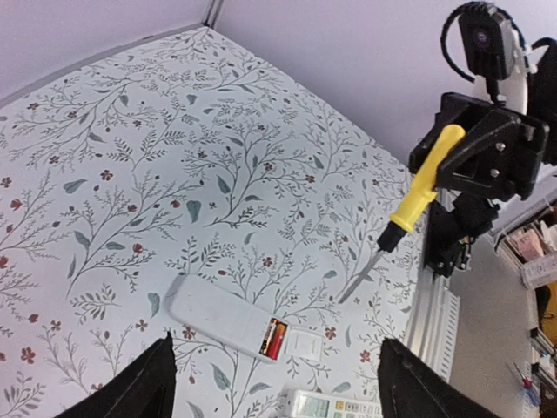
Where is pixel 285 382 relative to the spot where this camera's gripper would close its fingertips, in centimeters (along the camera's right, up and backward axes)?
(1.0, -14.7, -20.1)

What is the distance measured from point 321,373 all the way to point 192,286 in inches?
7.25

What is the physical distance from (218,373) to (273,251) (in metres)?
0.17

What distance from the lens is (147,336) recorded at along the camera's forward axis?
26.3cm

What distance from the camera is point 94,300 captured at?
258mm

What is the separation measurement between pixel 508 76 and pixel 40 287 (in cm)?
45.4

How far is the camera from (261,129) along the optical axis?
0.51 meters

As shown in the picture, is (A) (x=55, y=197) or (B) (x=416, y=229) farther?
(B) (x=416, y=229)

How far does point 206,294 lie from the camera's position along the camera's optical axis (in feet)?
0.98

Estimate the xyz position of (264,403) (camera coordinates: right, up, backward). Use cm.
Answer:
(-1.3, -21.2, -27.1)

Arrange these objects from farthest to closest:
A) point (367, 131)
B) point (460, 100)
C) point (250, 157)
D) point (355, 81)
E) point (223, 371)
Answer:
point (367, 131) → point (355, 81) → point (250, 157) → point (223, 371) → point (460, 100)

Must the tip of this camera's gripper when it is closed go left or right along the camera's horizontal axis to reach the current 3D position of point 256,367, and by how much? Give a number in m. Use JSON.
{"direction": "left", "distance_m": 0.022}

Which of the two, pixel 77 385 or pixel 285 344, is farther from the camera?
pixel 285 344

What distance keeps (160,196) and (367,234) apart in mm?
329

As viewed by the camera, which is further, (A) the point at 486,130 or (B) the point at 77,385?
(B) the point at 77,385

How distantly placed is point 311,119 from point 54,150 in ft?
1.56

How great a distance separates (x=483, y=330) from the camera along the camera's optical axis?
478mm

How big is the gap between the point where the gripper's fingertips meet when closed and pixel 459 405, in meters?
0.06

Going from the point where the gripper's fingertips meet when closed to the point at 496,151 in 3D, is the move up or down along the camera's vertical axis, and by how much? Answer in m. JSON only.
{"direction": "up", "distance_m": 0.091}

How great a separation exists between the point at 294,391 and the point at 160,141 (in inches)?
14.61

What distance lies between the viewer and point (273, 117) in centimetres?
54.6

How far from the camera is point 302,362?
12.40 inches

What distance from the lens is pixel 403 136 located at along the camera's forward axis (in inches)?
26.85

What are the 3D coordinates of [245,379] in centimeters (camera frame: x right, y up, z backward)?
(-3.3, -18.5, -28.0)

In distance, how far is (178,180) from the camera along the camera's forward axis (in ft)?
1.26

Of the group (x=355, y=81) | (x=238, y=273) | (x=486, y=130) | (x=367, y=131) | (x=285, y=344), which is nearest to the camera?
(x=486, y=130)

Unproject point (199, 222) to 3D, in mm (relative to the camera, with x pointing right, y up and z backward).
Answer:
(-96, -21, -363)
